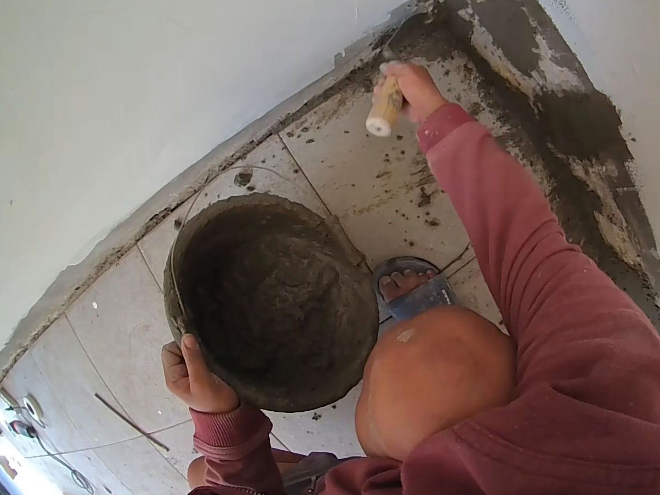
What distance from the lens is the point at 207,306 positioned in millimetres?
506

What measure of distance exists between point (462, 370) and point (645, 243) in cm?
47.2

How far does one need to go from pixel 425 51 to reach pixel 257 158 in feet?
1.265

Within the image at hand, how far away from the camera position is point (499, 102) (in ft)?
1.731

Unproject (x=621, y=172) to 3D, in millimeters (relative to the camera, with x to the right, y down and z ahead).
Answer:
(425, -82, 338)

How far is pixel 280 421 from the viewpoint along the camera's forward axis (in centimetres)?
64.7

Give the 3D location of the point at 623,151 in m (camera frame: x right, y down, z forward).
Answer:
(0.404, -0.106, 0.311)

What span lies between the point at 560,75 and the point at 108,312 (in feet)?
3.348

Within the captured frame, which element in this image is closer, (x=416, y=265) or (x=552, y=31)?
(x=552, y=31)

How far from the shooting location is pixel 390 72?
40.3 cm

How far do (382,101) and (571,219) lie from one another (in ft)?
1.519

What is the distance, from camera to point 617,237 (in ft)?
1.436

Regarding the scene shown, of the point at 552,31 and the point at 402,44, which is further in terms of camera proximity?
the point at 402,44

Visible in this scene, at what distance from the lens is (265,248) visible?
51.4 centimetres

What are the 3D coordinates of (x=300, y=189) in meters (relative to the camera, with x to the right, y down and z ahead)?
(-0.055, -0.104, 0.595)

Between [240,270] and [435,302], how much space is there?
32.4 cm

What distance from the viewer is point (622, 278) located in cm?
47.9

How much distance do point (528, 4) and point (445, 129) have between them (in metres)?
0.225

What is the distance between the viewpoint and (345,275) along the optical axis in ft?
1.592

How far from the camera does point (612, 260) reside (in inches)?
19.35
